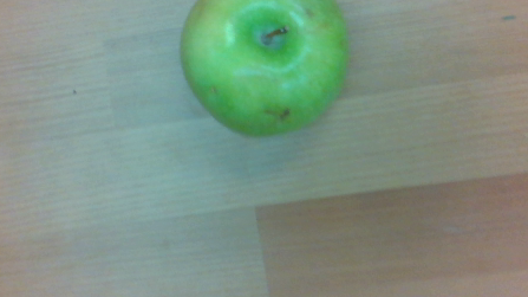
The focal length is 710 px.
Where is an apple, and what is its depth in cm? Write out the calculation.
Location: (265, 50)
Endpoints: (181, 62), (346, 39)
Apparent size = √((346 - 181)² + (62 - 39)²) = 167 px
Actual size ≈ 6.4 cm
Distance = focal length × actual size / apparent size = 710 × 6.4 / 167 = 27.2 cm
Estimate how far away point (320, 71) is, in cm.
26.9
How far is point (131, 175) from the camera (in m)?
0.317
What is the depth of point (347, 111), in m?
0.314
